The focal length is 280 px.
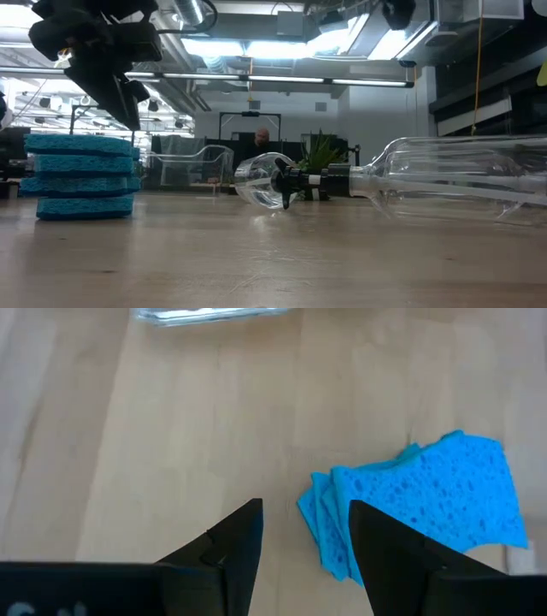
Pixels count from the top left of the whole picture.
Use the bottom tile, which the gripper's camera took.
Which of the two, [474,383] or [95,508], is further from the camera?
[474,383]

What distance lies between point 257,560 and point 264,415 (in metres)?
0.150

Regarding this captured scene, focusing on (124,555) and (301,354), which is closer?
(124,555)

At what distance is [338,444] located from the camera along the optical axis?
23.3 centimetres

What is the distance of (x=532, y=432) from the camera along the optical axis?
25.6 centimetres

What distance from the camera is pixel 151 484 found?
20.7 cm

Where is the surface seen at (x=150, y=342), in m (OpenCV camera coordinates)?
(-0.103, -0.101, 0.225)

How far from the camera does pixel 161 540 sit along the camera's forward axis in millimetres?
202

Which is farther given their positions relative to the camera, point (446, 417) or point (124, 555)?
point (446, 417)

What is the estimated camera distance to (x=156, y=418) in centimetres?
21.6

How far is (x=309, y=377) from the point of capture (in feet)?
0.787

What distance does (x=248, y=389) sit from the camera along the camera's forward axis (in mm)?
230

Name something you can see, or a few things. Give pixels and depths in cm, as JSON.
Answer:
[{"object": "sponge", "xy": [420, 501], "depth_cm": 14.2}]

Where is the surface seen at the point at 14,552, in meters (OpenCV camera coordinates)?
(-0.179, 0.060, 0.188)

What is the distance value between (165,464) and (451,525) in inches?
7.53

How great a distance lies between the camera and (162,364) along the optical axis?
0.223 m

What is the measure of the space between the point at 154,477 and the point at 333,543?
0.139 metres

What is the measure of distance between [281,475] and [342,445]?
0.191ft
